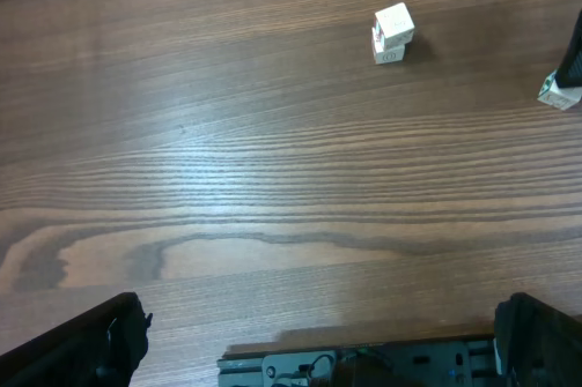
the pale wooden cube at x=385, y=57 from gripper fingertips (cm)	35.6
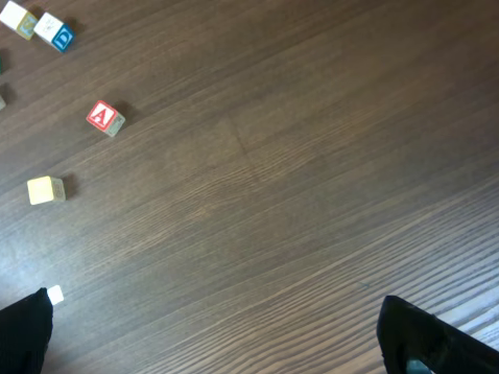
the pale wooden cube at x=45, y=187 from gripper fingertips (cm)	37.9
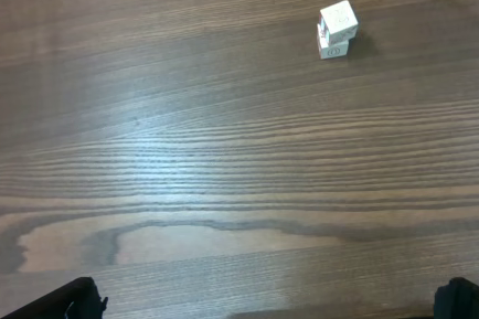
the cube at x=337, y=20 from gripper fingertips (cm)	33.0
